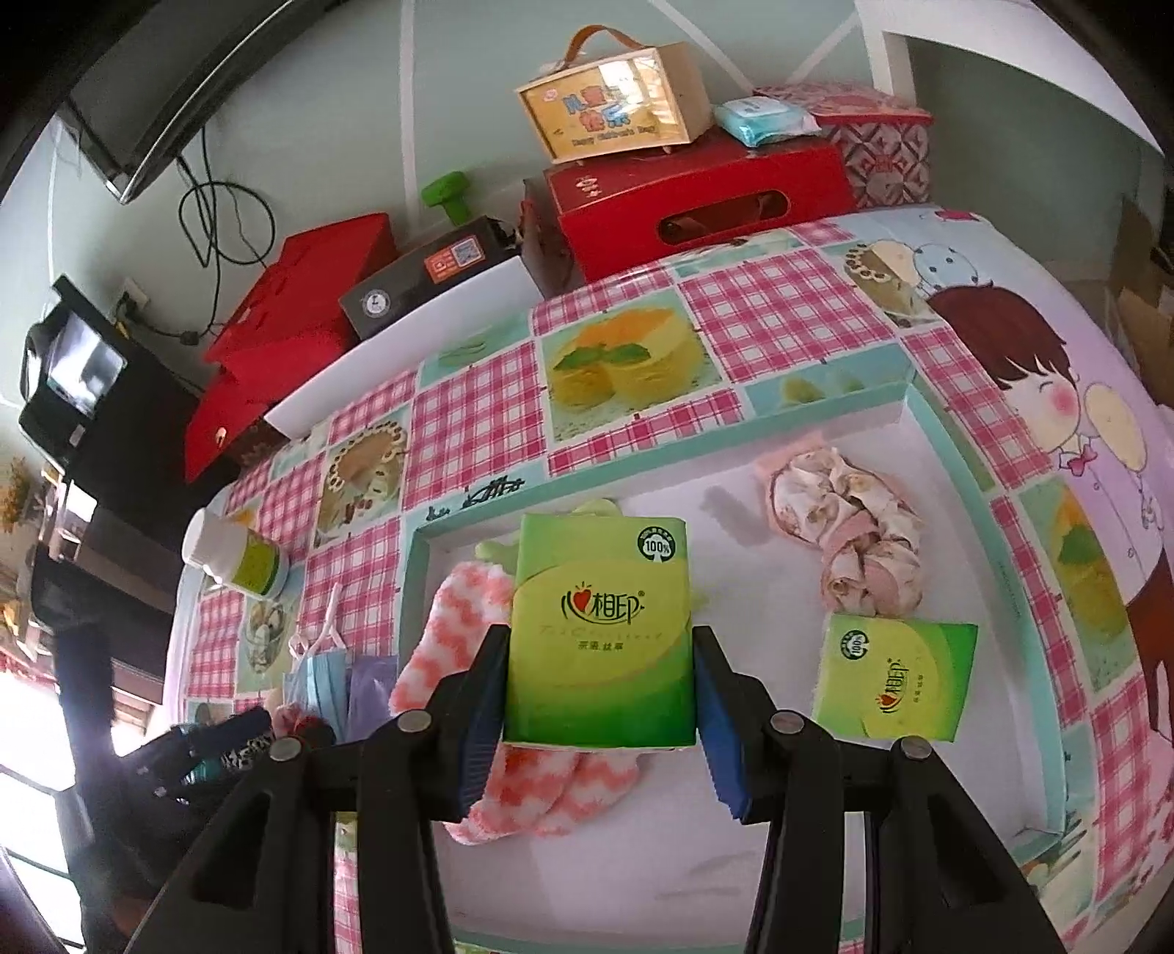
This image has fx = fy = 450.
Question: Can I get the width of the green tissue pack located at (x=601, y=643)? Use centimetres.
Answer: 4.4 centimetres

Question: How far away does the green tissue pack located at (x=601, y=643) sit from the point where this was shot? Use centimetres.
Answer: 10.5 centimetres

